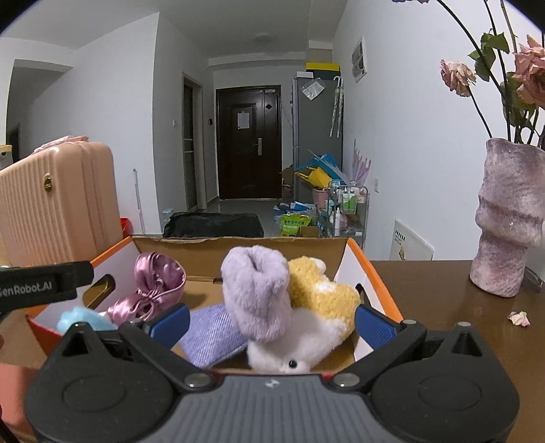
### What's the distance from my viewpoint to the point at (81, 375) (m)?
Around 0.045m.

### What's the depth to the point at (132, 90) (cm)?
Around 204.7cm.

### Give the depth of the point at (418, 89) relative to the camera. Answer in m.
Around 0.844m.

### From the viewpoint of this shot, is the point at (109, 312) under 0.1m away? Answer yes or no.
No.

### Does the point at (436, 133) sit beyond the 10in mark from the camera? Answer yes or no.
Yes.

